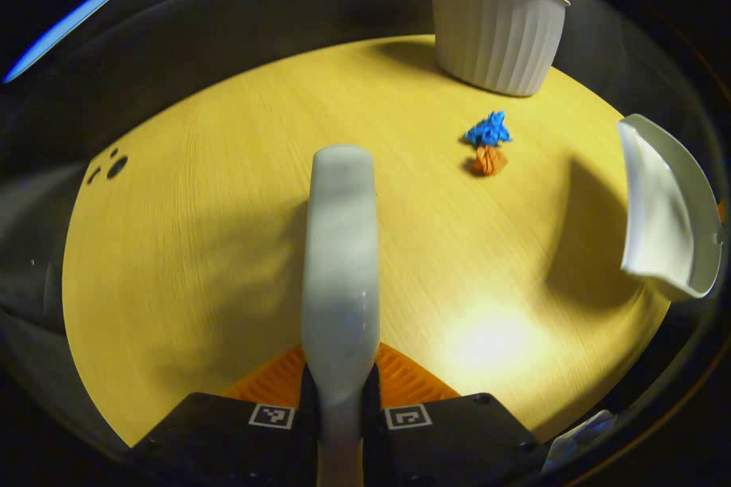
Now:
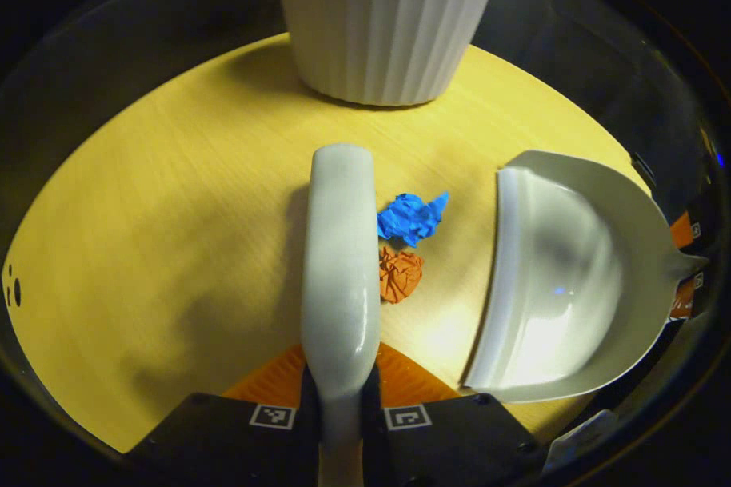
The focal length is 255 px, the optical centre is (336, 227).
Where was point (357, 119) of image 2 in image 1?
[479, 98]
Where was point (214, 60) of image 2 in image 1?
[368, 41]
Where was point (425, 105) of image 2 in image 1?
[523, 98]
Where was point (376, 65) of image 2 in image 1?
[497, 64]
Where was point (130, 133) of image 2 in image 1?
[301, 69]
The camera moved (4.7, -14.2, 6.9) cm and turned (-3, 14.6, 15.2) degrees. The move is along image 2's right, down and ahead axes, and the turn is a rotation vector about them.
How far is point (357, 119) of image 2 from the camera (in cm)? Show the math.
Same point in image 1: (479, 98)
Lens distortion: too large to triangulate
Depth by eye ≈ 22.8 cm
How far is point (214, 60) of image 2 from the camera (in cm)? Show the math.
Same point in image 1: (368, 41)
Lens distortion: too large to triangulate
Depth by eye ≈ 29.1 cm
